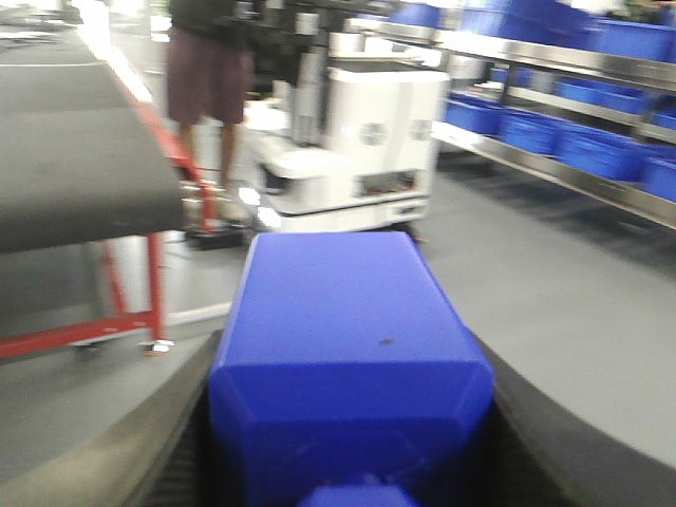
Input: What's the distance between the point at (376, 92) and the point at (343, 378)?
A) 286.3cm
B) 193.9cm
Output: B) 193.9cm
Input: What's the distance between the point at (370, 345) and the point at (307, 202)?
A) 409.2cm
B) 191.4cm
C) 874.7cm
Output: B) 191.4cm
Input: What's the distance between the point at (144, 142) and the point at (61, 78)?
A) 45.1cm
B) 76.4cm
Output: B) 76.4cm
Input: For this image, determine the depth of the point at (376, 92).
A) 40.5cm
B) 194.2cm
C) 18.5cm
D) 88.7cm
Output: B) 194.2cm
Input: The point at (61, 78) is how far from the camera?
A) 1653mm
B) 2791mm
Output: A) 1653mm
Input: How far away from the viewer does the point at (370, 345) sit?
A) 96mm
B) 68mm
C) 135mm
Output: A) 96mm
